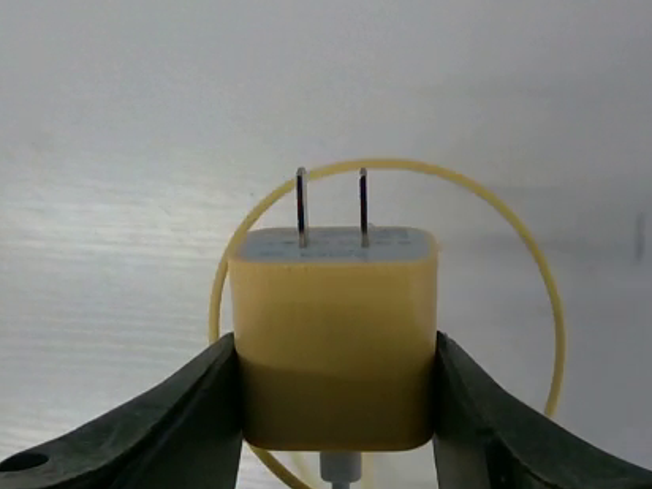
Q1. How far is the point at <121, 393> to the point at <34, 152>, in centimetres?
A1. 11.4 centimetres.

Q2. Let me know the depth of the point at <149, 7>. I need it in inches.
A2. 10.8 inches.

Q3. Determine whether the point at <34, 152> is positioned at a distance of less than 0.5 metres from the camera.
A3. Yes.

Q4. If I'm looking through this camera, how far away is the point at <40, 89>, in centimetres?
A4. 28.2 centimetres.

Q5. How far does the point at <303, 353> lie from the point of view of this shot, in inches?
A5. 4.9 inches.

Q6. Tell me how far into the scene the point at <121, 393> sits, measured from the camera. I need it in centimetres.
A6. 28.6 centimetres.

